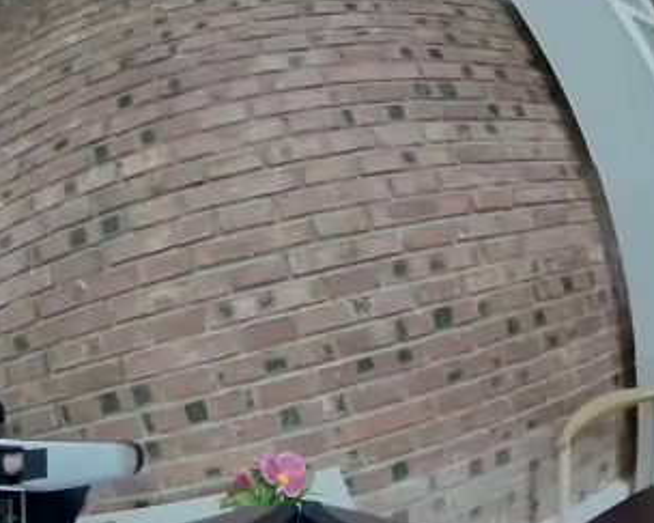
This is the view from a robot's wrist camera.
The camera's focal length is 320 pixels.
So how far away from us is point (534, 455) in this picture? A rough figure will do. 25 inches.
So how far away from us is point (573, 229) in this picture? A rough figure will do. 31 inches.
So how far away from us is point (547, 274) in this picture? A rough figure will do. 29 inches.
So how far away from us is point (100, 272) in this picture? A rough figure will do. 23 inches.
So how far away from us is point (239, 453) in this picture? A rough figure will do. 22 inches.
So how far away from us is point (482, 257) in this picture? A rough figure will do. 28 inches.
Is point (224, 437) more than 40 inches from where the picture was taken? No.
